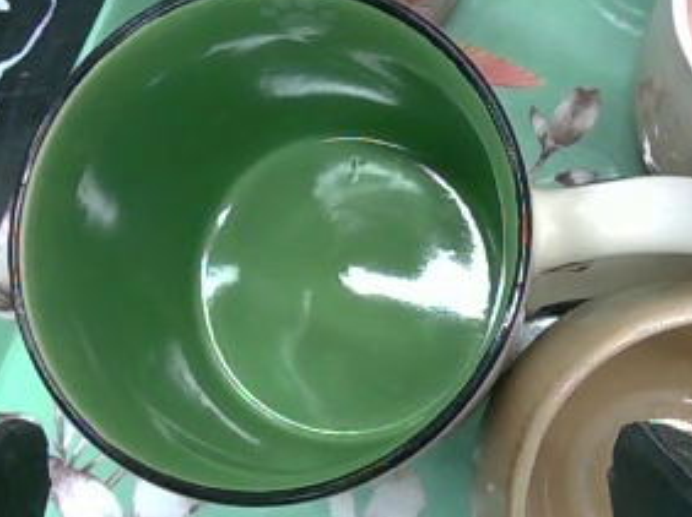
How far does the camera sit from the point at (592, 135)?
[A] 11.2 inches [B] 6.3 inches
A
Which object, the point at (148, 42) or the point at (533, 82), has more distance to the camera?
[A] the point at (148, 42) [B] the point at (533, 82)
B
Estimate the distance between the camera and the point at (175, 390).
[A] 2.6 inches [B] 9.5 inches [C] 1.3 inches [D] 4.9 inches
B
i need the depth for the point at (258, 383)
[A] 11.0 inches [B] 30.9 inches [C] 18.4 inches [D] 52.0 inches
A
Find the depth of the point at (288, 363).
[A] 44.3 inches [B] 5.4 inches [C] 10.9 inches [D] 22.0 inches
C
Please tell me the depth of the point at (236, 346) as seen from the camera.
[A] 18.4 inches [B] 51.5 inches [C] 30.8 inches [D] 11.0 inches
D
